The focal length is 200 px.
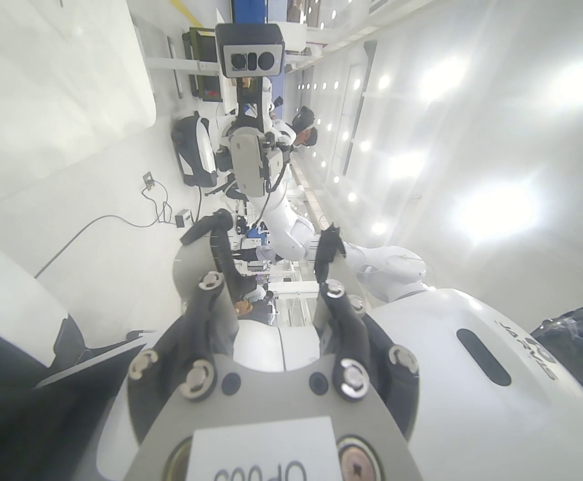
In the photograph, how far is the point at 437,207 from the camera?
4.208m

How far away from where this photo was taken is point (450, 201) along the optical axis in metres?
4.009

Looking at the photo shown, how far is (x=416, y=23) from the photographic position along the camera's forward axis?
4.245 m

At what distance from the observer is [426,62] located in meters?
4.141

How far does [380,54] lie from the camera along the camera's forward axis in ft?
16.572

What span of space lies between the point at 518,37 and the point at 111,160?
18.390ft

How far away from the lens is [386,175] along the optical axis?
204.22 inches

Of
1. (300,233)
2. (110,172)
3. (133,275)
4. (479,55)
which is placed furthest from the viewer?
(479,55)

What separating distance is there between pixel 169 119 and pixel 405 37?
562.5 centimetres

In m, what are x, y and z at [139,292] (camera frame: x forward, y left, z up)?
(1.526, 1.059, -0.402)

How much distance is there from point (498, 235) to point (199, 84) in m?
5.144

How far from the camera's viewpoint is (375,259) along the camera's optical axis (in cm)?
50.3

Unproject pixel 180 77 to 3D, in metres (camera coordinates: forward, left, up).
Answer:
(2.199, 1.081, 1.744)

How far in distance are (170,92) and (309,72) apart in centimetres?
620.0

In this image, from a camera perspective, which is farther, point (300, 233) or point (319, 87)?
point (319, 87)

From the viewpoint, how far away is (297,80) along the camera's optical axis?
6423 millimetres

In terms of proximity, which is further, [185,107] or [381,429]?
[185,107]

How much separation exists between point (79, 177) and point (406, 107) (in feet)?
19.268

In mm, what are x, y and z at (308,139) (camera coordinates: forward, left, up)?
(2448, -340, 1201)

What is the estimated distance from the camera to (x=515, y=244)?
3.324m

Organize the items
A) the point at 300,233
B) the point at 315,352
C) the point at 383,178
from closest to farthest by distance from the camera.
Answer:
the point at 315,352 → the point at 300,233 → the point at 383,178

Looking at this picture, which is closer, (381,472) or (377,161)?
(381,472)

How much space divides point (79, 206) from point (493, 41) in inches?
232.05
